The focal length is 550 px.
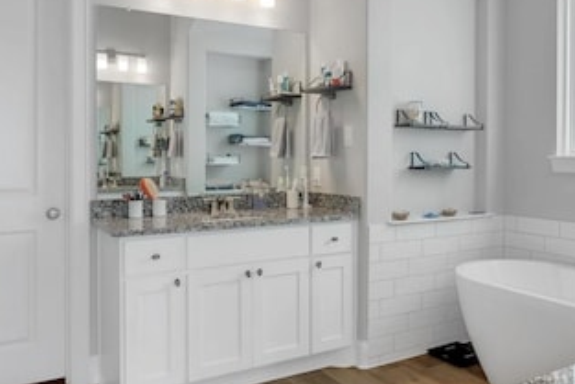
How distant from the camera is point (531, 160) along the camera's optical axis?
3.46 meters

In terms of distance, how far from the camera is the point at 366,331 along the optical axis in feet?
10.5

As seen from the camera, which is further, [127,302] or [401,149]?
[401,149]

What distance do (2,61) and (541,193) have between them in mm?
3149

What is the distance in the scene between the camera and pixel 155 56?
123 inches

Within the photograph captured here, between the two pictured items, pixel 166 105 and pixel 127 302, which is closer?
pixel 127 302

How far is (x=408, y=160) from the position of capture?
3.42 metres

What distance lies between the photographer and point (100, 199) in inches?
119

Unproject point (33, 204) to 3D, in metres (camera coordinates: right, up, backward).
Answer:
(-1.29, -0.06, -2.95)

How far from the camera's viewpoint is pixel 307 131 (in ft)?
11.6

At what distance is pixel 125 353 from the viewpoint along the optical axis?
2.60 metres

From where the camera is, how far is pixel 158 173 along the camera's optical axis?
125 inches

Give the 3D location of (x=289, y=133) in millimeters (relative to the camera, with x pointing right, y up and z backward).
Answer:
(21, 381, -3524)

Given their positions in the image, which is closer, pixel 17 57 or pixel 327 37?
pixel 17 57

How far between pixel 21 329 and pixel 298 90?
2026 mm

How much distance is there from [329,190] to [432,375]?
1218mm

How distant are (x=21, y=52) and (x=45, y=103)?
28 cm

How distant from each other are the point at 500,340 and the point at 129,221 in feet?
6.30

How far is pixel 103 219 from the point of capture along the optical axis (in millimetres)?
2979

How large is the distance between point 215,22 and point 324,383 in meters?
2.14

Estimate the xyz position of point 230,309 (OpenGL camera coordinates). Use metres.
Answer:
(-0.28, -0.58, -2.84)
